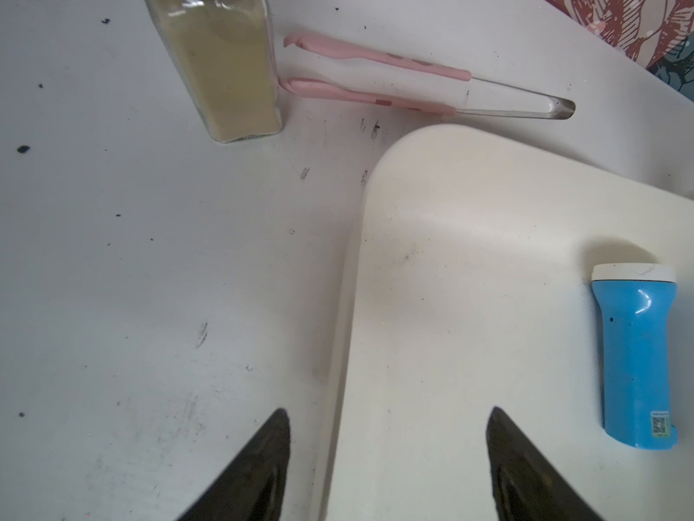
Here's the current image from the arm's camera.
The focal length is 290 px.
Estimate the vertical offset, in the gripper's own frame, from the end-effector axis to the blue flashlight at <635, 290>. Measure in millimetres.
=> down: 23
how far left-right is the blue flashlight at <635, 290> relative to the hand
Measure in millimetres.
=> right: 171
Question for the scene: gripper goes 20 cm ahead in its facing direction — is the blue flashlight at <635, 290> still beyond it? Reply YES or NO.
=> NO
